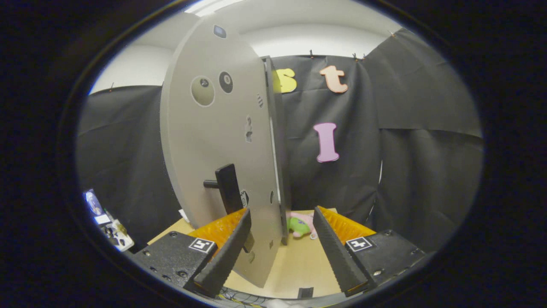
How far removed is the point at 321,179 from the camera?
100.1 cm

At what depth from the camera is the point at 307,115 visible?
0.92 metres

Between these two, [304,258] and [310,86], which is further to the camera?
[310,86]

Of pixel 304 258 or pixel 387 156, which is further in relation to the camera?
pixel 387 156

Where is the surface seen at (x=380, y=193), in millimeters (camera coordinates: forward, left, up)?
(869, -818, -310)

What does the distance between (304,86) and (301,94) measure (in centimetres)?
8.1

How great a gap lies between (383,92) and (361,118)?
30.3cm

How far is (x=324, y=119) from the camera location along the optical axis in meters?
0.91

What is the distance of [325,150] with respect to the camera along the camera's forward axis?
949 mm

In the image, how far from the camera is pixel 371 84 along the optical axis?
0.74 m

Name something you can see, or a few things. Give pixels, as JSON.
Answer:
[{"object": "tall grey cabinet door", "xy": [218, 141]}, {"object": "light wooden tabletop", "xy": [295, 265]}]

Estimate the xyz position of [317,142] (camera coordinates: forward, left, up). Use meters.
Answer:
(0.948, -0.278, 0.140)

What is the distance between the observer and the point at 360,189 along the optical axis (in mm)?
962

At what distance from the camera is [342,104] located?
84.9cm

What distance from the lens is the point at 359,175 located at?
0.94 meters

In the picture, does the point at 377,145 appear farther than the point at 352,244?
Yes

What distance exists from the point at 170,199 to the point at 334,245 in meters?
1.41

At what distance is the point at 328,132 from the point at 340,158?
23.2cm
